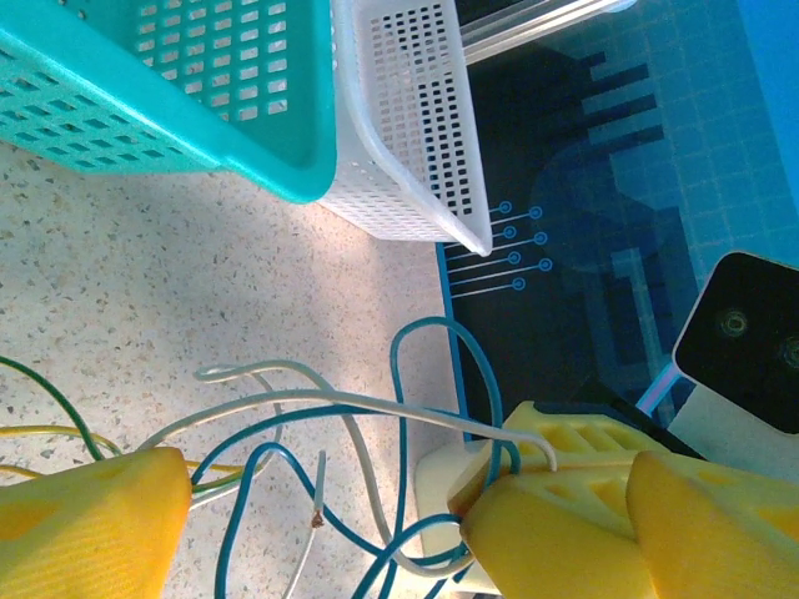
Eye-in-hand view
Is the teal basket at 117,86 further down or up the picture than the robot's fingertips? Up
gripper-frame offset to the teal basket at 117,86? 6.8 cm to the left, 6.6 cm up, 5.3 cm forward
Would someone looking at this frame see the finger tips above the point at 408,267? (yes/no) No
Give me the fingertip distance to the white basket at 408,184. 21.2 cm
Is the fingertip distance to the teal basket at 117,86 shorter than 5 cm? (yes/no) No
